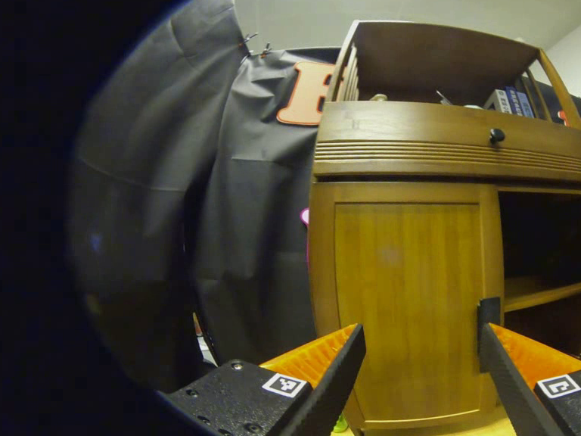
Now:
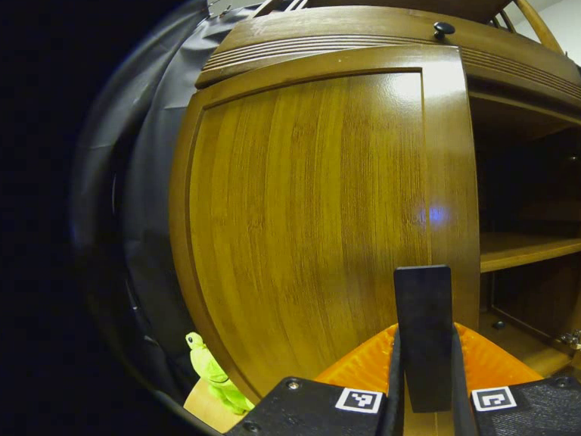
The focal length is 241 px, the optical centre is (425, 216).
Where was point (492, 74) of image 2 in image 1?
[529, 172]
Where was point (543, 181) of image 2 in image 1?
[565, 234]
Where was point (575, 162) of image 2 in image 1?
out of view
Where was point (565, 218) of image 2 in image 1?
out of view
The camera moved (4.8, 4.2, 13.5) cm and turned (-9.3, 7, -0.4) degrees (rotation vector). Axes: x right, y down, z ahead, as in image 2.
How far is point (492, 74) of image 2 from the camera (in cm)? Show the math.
Match in image 1: (529, 172)
Lens distortion: too large to triangulate
Estimated depth ≈ 21.7 cm
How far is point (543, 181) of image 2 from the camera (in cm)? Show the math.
Match in image 1: (565, 234)
Lens distortion: too large to triangulate
Estimated depth ≈ 41.9 cm
